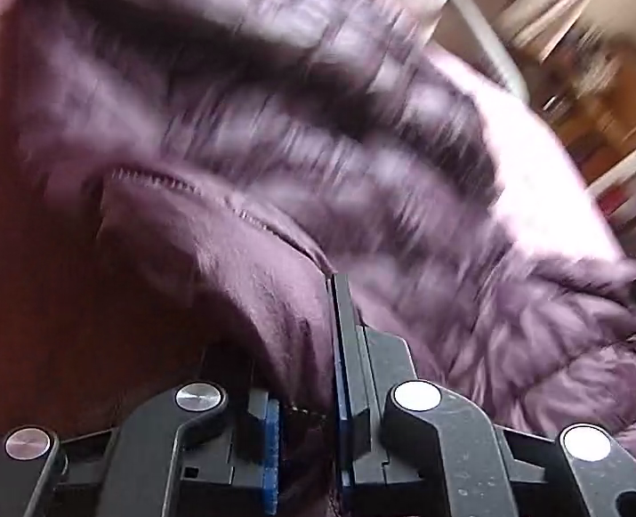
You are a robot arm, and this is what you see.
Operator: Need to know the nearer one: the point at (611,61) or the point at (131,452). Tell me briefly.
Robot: The point at (131,452), by the look of it.
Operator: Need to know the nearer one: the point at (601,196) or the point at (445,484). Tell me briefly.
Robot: The point at (445,484), by the look of it.
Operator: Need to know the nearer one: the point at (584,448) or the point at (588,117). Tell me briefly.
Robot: The point at (584,448), by the look of it.
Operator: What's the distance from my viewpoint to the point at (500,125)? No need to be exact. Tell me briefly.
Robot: 74 centimetres or so.
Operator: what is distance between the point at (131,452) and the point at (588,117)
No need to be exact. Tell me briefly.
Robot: I'd say 229 centimetres.
